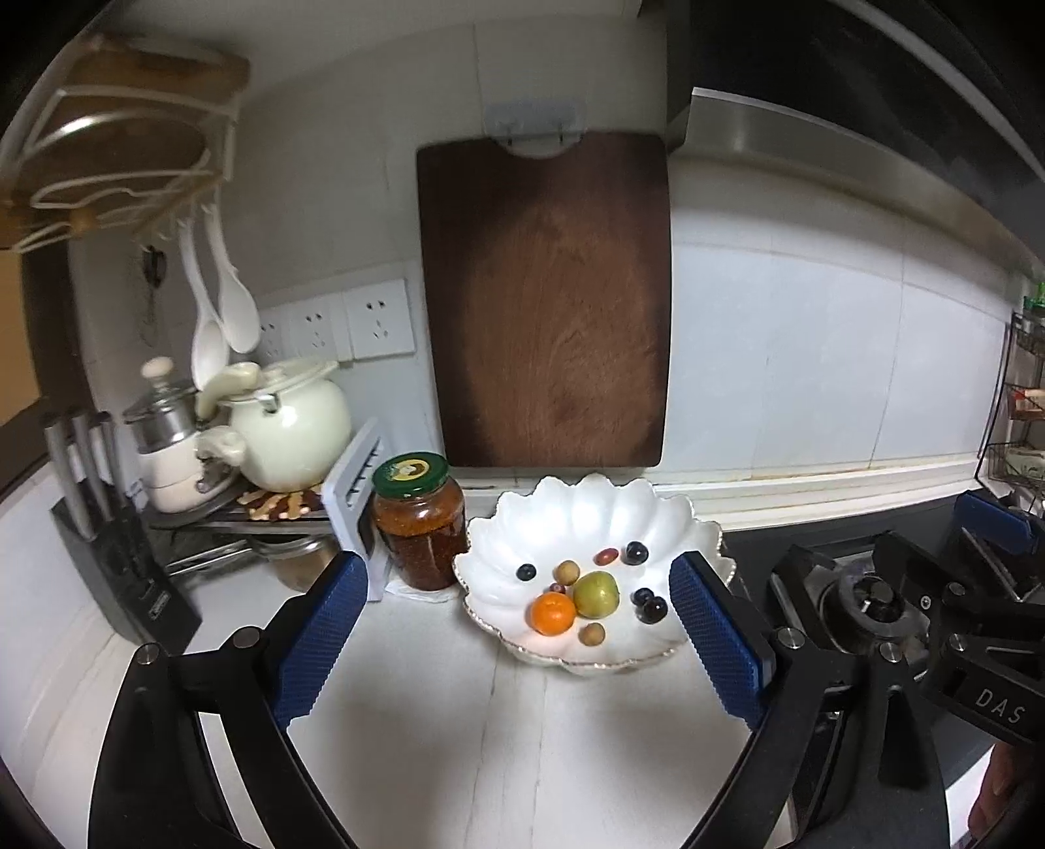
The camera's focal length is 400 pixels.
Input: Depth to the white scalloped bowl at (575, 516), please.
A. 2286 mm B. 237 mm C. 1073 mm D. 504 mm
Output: D.
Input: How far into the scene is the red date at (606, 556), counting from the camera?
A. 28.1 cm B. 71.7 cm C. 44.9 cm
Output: C.
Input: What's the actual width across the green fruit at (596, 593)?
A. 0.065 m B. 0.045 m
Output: B.
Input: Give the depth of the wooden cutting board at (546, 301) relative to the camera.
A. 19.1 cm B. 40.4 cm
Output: B.
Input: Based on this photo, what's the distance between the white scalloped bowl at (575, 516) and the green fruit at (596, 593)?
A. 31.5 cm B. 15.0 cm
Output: B.
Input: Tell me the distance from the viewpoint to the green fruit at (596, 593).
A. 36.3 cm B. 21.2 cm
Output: A.
